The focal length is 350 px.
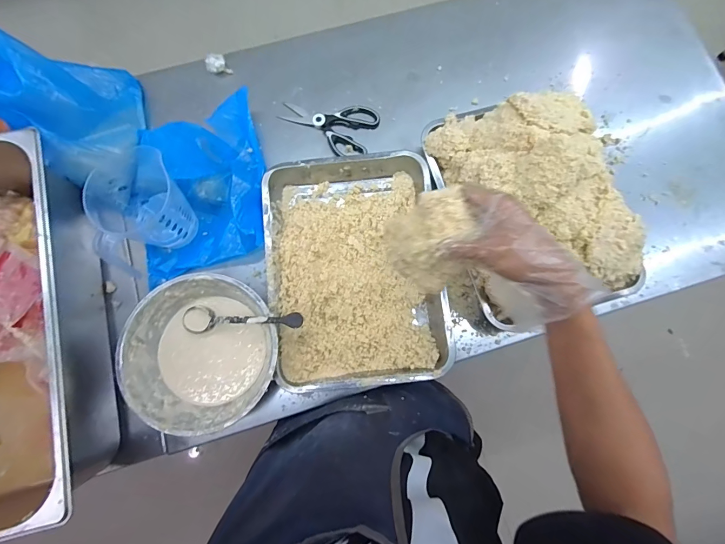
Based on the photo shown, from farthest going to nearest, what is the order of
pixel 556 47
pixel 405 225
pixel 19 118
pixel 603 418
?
pixel 556 47 > pixel 19 118 > pixel 405 225 > pixel 603 418

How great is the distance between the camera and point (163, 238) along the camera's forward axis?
619 mm

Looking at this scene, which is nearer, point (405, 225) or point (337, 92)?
point (405, 225)

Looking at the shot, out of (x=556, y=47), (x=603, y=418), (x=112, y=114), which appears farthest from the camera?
(x=556, y=47)

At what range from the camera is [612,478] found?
1.033ft

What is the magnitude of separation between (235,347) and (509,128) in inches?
21.90

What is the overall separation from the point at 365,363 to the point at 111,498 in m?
0.449

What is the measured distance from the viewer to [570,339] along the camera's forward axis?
333 millimetres

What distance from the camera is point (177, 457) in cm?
61.3

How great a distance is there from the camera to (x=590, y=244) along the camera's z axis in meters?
0.505

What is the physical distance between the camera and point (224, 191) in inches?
23.65

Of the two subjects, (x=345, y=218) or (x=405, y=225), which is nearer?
(x=405, y=225)

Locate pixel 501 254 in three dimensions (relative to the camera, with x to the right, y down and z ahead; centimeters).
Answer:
(13.1, -1.6, 33.2)

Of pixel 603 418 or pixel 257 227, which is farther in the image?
pixel 257 227

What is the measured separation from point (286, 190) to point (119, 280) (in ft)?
1.082

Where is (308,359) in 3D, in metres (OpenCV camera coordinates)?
(-0.086, 0.140, 0.564)

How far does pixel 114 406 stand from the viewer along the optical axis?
1.862ft

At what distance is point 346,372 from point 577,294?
361mm

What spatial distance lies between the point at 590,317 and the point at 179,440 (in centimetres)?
60.7

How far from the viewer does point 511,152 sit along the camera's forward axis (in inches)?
20.84

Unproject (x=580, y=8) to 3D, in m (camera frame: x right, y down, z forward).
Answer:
(0.470, -0.569, 0.763)

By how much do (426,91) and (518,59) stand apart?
209 mm

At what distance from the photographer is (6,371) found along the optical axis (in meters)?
0.568
